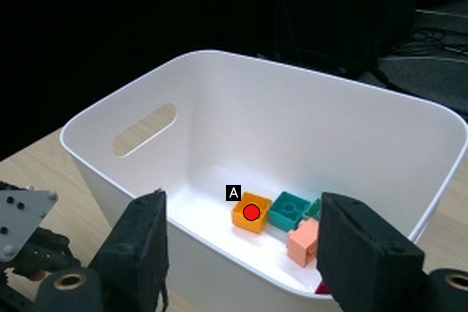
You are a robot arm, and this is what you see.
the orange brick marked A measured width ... 4 centimeters
